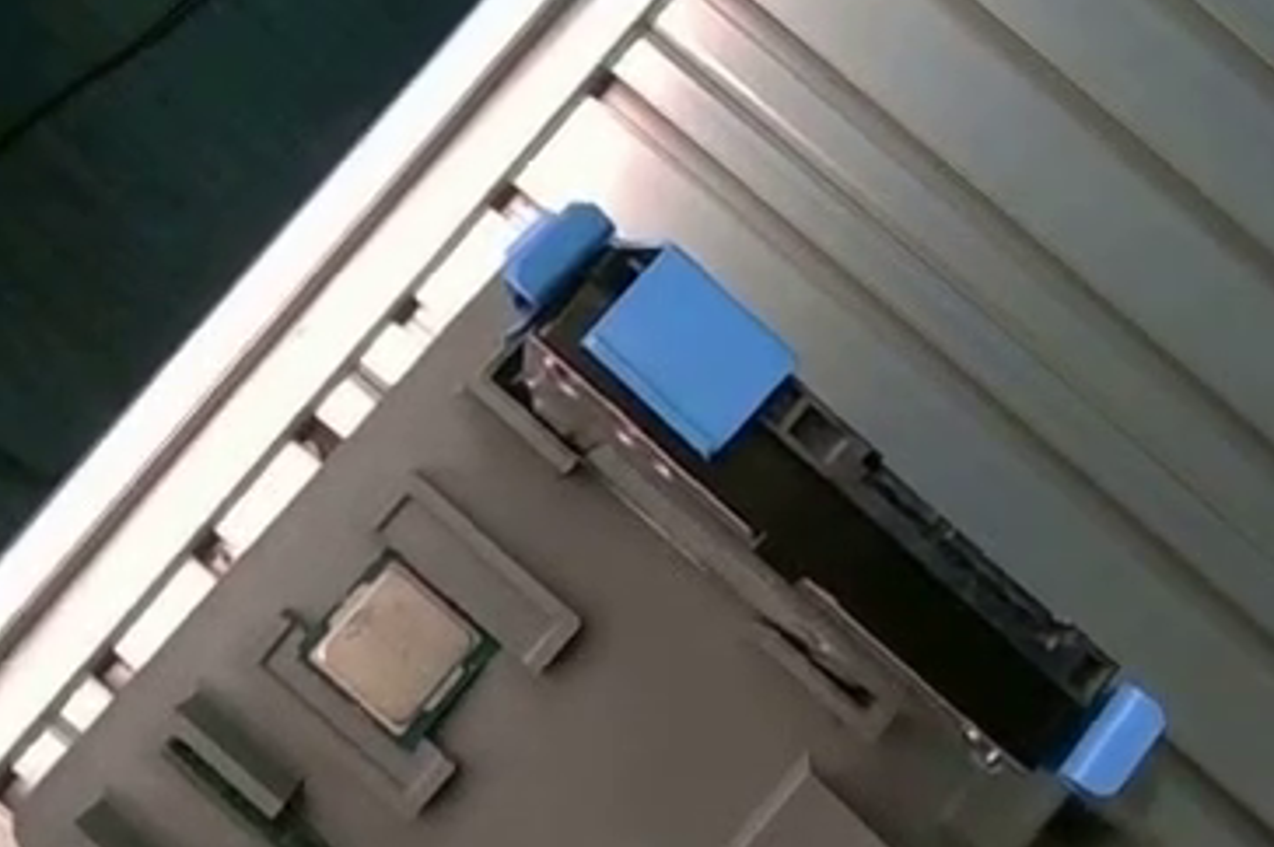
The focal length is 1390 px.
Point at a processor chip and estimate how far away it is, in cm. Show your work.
Position in the image: (393, 645)
Edge pixels: (345, 604), (450, 696)
Size in pixels = sqrt((450 - 345)**2 + (696 - 604)**2) = 140 px
Actual size ~ 3.5 cm
Distance = focal length * actual size / size in pixels = 1390 * 3.5 / 140 = 34.8 cm
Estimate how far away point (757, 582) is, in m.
0.26
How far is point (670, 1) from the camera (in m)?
0.37
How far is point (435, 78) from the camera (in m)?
0.37
